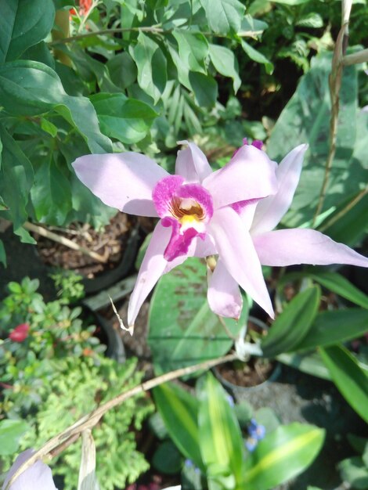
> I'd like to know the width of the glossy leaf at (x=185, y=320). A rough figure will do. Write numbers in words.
Eleven centimetres.
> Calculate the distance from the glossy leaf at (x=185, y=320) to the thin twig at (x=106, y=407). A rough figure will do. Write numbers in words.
Twenty-six centimetres.
